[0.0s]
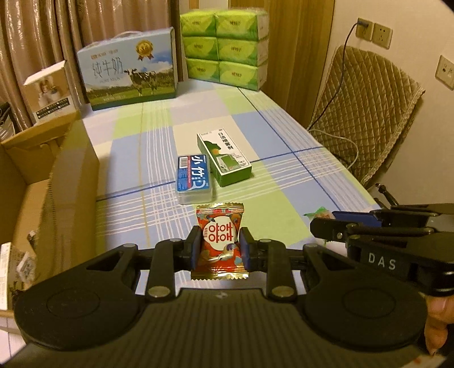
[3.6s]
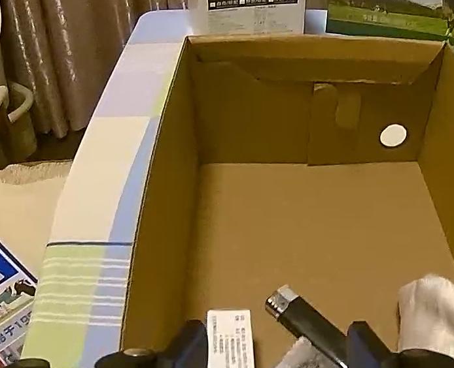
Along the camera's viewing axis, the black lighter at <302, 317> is 31.4 cm out.
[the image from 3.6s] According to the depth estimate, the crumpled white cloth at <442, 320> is 24.9 cm from the camera.
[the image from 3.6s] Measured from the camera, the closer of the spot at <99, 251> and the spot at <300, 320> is the spot at <300, 320>.
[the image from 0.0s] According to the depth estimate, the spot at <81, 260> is 20.0 cm from the camera.
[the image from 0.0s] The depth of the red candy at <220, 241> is 13.8 cm.
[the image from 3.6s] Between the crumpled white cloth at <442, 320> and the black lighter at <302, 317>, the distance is 9.8 cm.
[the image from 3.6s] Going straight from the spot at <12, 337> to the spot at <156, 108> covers 31.3 cm.
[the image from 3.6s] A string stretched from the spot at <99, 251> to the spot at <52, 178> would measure 51.0 cm.
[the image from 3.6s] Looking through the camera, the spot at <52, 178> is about 84.2 cm away.
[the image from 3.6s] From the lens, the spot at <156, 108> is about 52.0 cm away.
